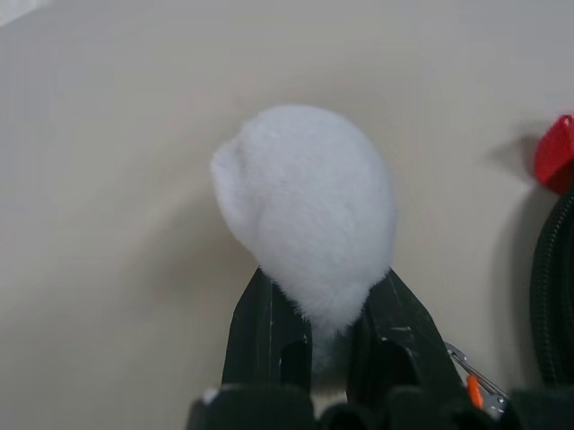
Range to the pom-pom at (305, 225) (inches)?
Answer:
Approximately 2.5 inches.
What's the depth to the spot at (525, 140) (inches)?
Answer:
Its depth is about 5.6 inches.
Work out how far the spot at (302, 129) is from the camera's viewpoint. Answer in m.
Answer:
It's about 0.075 meters away.
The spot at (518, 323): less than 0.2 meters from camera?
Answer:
Yes.
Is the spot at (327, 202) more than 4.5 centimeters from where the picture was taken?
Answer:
Yes.
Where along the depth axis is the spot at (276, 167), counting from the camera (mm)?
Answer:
70 millimeters, roughly.
